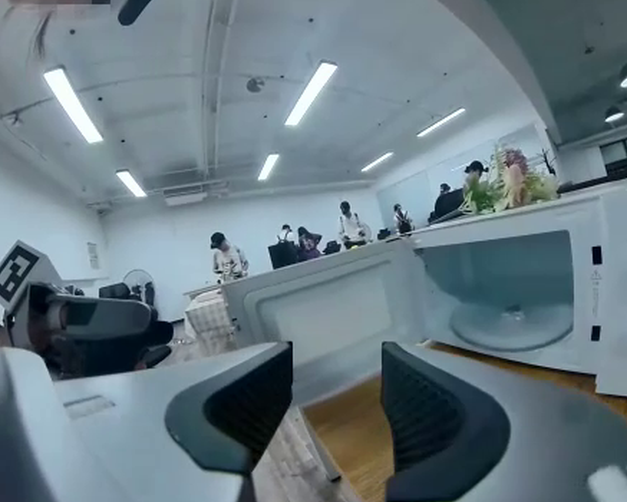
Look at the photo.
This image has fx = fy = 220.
(1) Estimate how far from the lens the plate @ (510, 327) is.
Solution: Its depth is about 0.28 meters.
(2) How far does the point at (198, 86) lie from the point of view of this shot?
Solution: Its depth is about 2.21 meters.
(3) From the camera's point of view, is the point at (501, 321) more than 0.7 meters away? (yes/no)
Solution: No.
(4) Judge whether the point at (174, 215) lies more than 3 meters away from the camera. (yes/no)
Solution: Yes.
